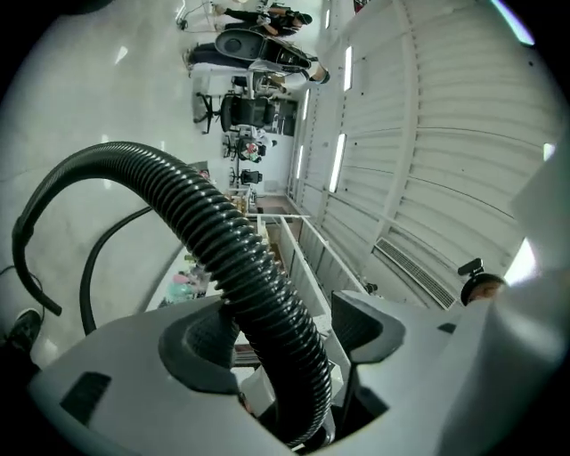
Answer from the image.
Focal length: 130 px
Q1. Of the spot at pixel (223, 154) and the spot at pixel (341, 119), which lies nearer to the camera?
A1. I'd say the spot at pixel (341, 119).

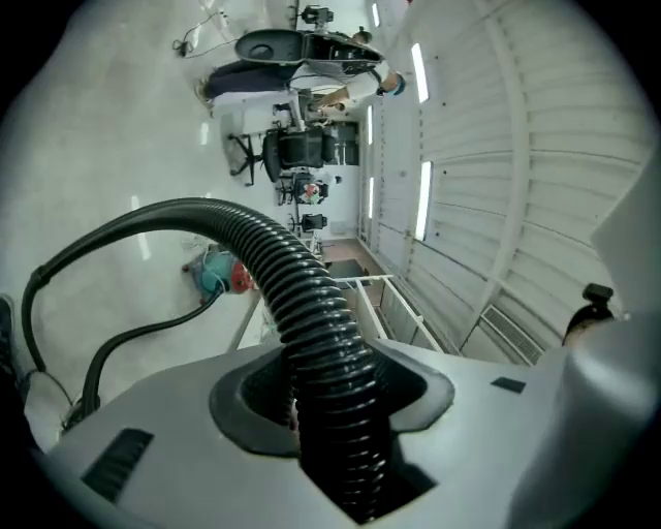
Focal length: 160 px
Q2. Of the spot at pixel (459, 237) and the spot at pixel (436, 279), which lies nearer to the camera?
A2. I'd say the spot at pixel (459, 237).

